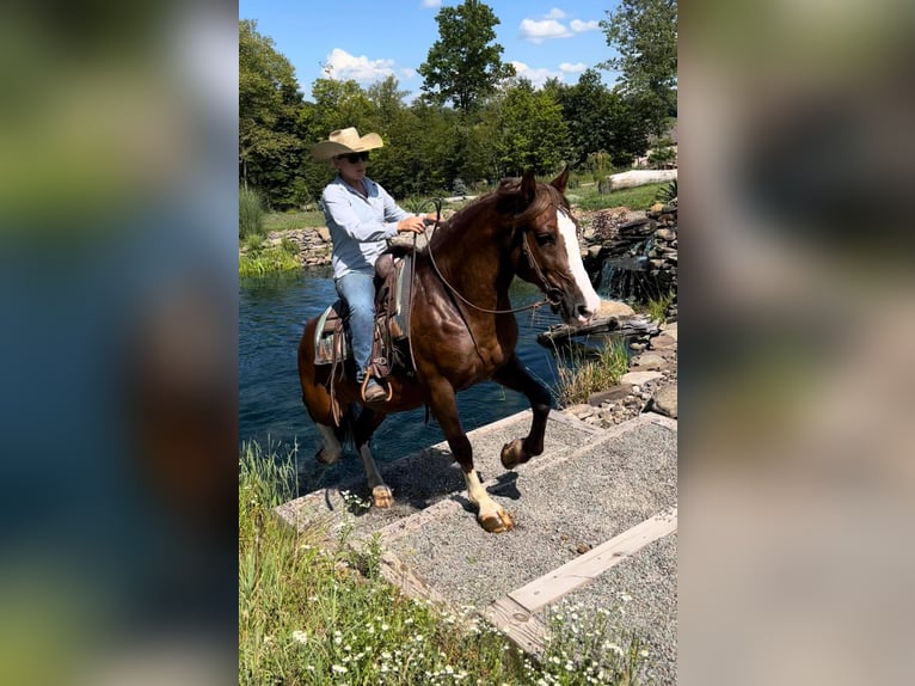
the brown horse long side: 2.1 m.
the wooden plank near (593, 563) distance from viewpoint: 4.7 m.
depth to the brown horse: 4.9 m.
